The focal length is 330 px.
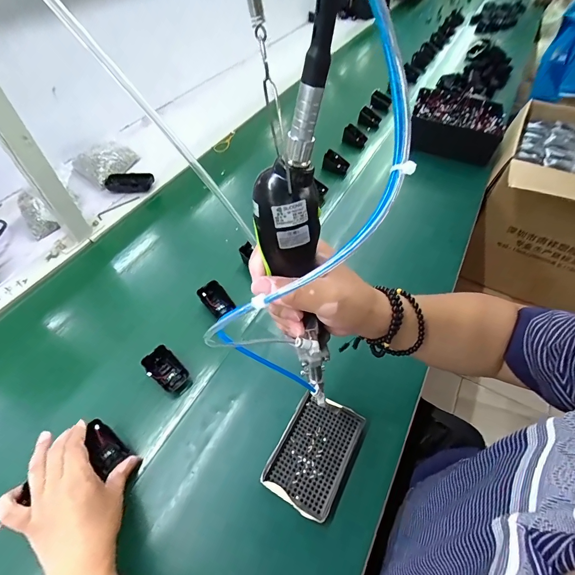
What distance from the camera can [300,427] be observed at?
0.47 m

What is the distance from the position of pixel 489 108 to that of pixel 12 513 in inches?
49.02

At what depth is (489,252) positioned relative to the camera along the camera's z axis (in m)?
0.95

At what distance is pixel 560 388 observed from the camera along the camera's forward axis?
1.041 feet

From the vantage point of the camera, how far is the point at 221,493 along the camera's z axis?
501mm

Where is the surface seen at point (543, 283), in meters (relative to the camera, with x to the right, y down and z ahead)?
(0.741, -0.010, 0.946)

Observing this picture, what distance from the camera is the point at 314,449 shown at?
45.5 centimetres

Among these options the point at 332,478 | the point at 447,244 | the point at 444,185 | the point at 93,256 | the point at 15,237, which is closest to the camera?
the point at 332,478

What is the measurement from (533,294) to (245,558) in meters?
1.02

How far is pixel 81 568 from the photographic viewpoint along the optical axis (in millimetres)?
309

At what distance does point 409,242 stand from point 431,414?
63.2 centimetres

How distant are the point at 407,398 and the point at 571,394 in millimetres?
255

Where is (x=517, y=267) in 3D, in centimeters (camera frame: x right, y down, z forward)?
(66.5, -5.8, 94.7)

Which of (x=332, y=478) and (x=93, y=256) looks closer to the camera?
(x=332, y=478)

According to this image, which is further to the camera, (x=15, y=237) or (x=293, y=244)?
(x=15, y=237)

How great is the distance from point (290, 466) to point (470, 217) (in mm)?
880

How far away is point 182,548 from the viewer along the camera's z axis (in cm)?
45.8

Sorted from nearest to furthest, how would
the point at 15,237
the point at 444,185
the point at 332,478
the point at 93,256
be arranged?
the point at 332,478 < the point at 15,237 < the point at 93,256 < the point at 444,185

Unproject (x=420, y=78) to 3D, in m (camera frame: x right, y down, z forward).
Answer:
(0.508, -0.797, 1.251)

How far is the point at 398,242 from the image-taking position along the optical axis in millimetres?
1097

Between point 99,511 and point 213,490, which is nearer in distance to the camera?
point 99,511

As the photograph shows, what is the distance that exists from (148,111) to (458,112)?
958 mm

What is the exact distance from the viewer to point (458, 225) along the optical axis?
3.290 ft
